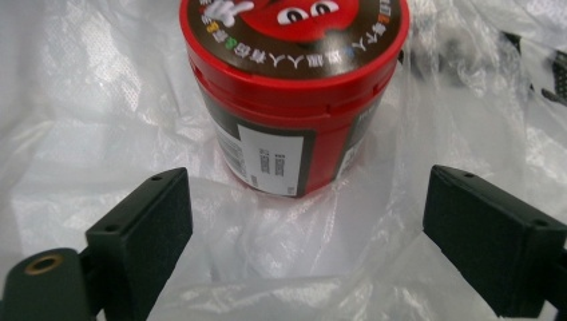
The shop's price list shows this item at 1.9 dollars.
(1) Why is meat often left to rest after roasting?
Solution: So it keeps its juices
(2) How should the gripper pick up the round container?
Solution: Grip its sides firmly but gently
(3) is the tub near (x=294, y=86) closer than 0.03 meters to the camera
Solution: nope
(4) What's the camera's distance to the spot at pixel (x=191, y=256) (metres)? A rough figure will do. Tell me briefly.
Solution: Approximately 0.11 meters.
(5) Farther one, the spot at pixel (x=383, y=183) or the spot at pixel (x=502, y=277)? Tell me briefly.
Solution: I think the spot at pixel (x=383, y=183).
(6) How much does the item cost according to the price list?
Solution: The item costs 1.9 dollars.
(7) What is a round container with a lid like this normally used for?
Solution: Storing small items, such as sweets
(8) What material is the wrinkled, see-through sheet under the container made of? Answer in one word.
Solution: Plastic
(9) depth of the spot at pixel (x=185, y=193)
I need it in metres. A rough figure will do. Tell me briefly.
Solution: 0.09 meters or so.
